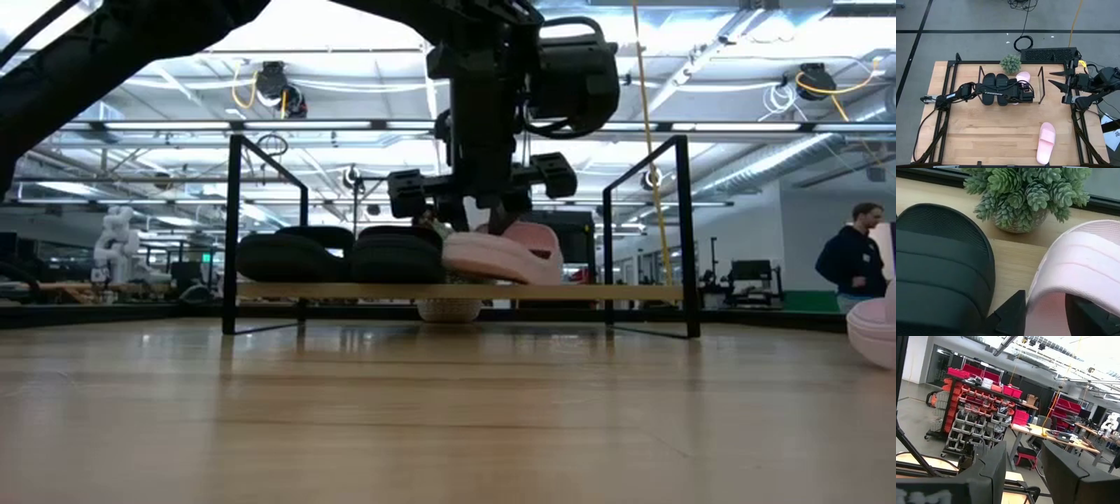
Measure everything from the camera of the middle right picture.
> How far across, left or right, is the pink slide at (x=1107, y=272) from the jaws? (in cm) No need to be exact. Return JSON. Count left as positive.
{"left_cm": -3}
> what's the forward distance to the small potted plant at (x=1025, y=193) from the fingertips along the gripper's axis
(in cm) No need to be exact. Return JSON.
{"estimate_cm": 8}
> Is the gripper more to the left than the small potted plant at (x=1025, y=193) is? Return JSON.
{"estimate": false}
